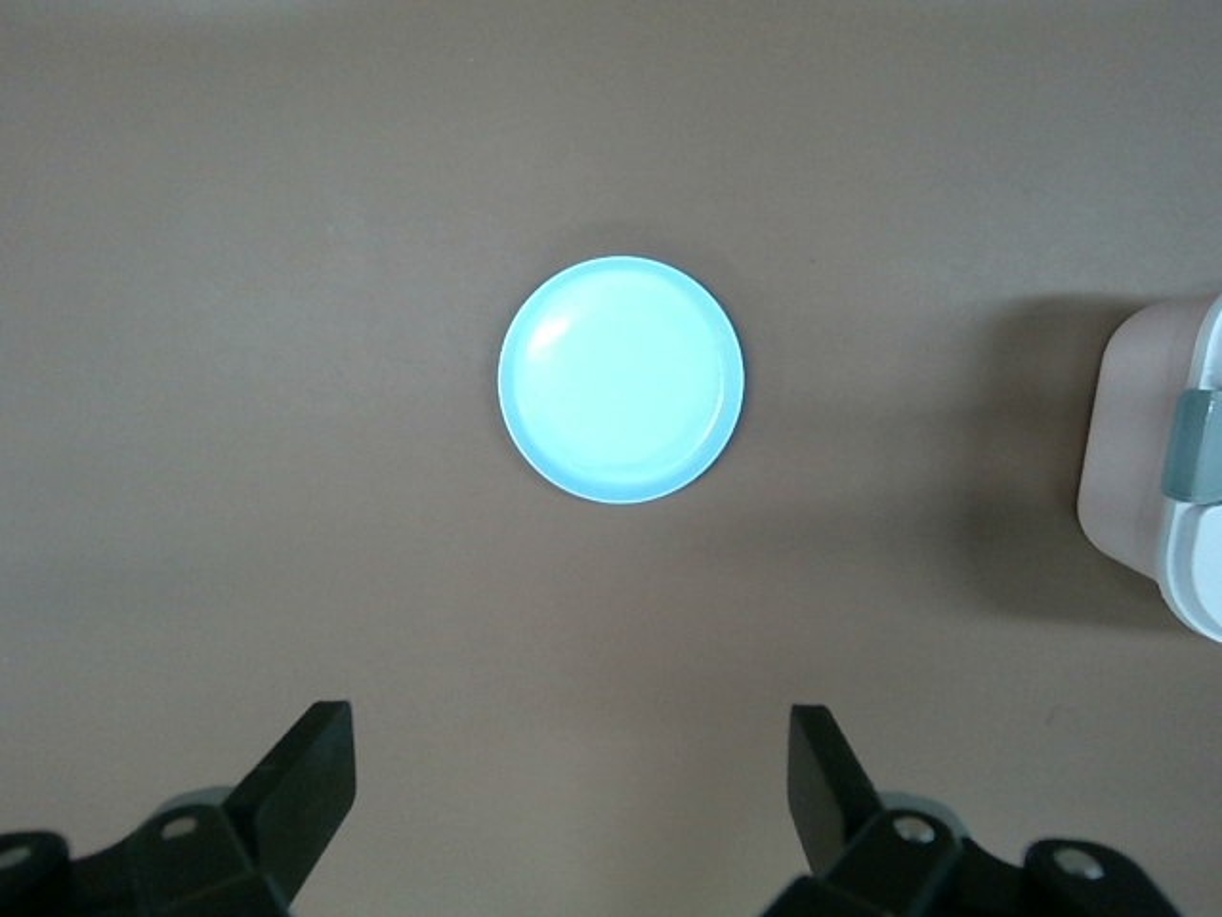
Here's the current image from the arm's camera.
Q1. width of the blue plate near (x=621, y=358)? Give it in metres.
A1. 0.187m

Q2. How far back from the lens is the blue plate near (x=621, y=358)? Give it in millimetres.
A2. 572mm

